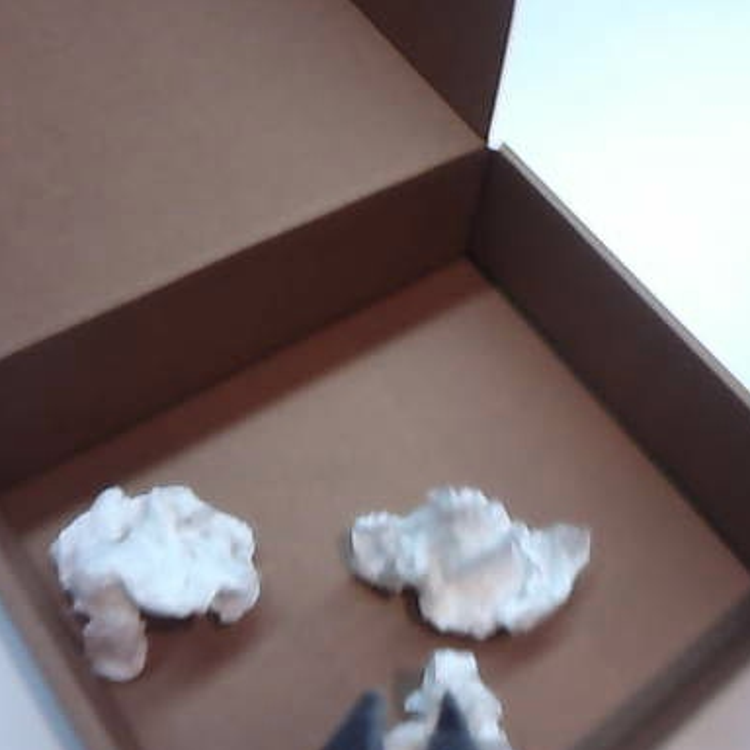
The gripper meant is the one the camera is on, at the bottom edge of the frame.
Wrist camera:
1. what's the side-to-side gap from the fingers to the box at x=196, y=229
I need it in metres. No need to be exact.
0.09 metres left
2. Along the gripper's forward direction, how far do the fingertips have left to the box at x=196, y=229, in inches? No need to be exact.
8 inches
